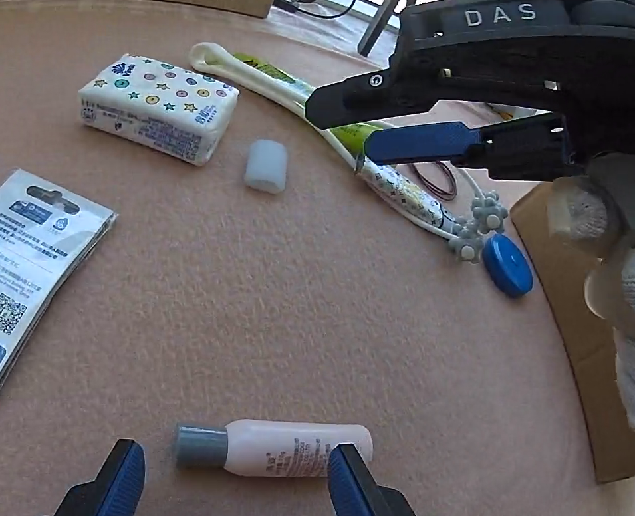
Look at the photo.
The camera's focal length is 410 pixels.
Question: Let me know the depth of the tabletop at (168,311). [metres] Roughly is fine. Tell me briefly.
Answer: Seen from the camera, the tabletop at (168,311) lies at a depth of 0.15m.

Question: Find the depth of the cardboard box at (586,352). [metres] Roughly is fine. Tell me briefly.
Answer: The distance from the camera to the cardboard box at (586,352) is 0.27m.

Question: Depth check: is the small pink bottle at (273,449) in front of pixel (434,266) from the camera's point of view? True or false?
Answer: True

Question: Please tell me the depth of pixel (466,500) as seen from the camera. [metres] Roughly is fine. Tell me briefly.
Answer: The camera is separated from pixel (466,500) by 0.17m.

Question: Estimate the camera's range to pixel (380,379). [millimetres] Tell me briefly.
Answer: From where the picture was taken, pixel (380,379) is about 181mm away.

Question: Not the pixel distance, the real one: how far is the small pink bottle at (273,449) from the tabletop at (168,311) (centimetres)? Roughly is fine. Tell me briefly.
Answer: As the crow flies, the small pink bottle at (273,449) to the tabletop at (168,311) is 7cm.

